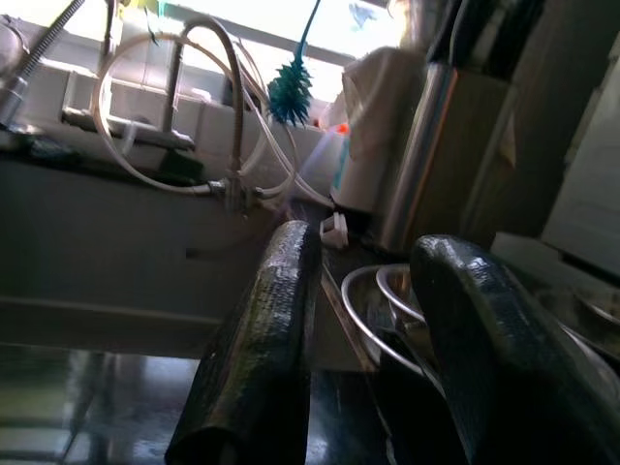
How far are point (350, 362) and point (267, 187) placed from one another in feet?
1.373

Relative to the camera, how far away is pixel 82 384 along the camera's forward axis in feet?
0.609

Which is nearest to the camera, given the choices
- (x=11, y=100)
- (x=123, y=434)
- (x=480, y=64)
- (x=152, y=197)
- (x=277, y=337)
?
(x=277, y=337)

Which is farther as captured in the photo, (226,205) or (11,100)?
(226,205)

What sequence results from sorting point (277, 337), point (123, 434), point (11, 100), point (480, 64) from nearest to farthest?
point (277, 337) < point (123, 434) < point (11, 100) < point (480, 64)

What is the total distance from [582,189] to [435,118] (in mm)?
279

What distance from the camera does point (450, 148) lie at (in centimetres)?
45.9

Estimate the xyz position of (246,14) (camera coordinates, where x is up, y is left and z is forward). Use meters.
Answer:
(0.351, 0.105, 0.631)

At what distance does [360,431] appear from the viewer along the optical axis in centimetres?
20.1

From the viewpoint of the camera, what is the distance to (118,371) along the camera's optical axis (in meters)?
0.199

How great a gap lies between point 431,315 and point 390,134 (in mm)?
483

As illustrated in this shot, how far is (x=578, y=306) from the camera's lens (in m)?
0.356

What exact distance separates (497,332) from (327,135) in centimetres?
62.4

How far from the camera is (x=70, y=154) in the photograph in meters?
0.559

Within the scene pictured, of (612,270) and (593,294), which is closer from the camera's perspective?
(593,294)

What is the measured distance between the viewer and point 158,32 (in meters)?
0.552

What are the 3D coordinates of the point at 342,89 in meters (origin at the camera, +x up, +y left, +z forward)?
(0.231, -0.053, 0.645)

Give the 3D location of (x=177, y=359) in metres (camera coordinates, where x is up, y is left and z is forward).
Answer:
(-0.075, 0.076, 0.219)

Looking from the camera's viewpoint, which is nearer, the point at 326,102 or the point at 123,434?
the point at 123,434

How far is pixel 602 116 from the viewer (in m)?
0.558

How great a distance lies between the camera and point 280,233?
0.094 meters

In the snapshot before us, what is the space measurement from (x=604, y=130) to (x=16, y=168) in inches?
32.91

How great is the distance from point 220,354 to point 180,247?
23.65 inches
